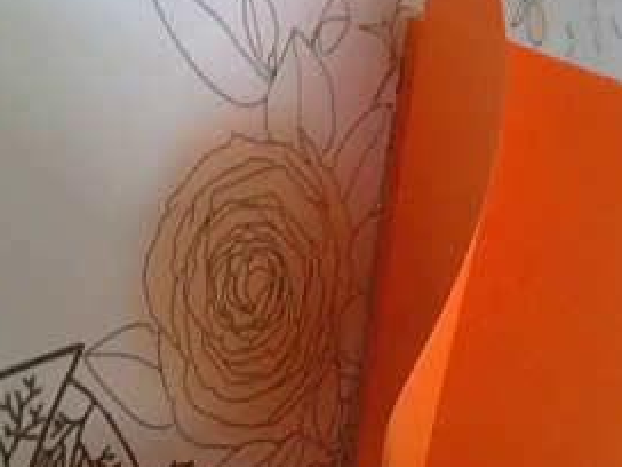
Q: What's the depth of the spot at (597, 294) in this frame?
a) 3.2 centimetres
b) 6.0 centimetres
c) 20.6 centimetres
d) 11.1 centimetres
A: d
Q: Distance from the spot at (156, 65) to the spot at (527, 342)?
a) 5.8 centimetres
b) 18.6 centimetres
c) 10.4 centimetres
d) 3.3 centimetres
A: a
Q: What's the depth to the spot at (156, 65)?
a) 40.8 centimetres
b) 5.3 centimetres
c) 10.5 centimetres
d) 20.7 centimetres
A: c
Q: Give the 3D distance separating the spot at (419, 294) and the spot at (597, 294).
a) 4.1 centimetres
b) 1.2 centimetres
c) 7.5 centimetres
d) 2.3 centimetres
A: d
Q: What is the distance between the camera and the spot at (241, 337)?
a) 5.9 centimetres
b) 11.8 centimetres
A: b
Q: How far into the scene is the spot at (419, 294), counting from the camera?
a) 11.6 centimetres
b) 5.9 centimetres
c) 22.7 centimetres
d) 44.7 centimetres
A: a
